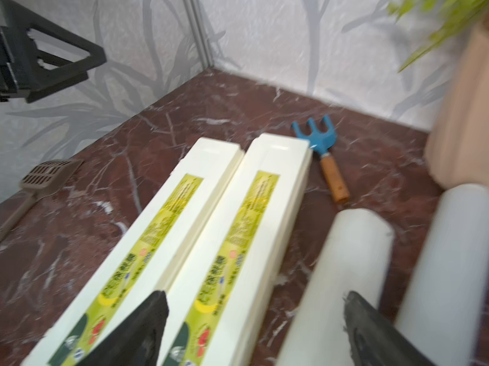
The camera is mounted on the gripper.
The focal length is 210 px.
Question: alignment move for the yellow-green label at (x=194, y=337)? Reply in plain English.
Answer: Pointing the fingers straight at the yellow-green label at (x=194, y=337) calls for a shift of 5.1cm to the left and 10.4cm down.

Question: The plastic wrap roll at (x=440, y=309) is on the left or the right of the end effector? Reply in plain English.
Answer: To grasp the plastic wrap roll at (x=440, y=309), the jaws have to slide right.

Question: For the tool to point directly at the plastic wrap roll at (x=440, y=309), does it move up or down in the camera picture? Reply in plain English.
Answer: The gripper, to aim squarely at the plastic wrap roll at (x=440, y=309), must move in the image down.

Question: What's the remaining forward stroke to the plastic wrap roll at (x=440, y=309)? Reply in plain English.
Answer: Counting only the direction the gripper points, the plastic wrap roll at (x=440, y=309) is ahead of the jaw tips by 6.6cm.

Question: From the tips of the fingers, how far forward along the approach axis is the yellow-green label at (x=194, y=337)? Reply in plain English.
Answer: Looking down the gripper's axis, the fingertips are behind the yellow-green label at (x=194, y=337) by 4.1cm.

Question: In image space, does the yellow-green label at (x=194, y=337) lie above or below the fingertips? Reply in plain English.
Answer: In the photo, the yellow-green label at (x=194, y=337) is below the fingertips.

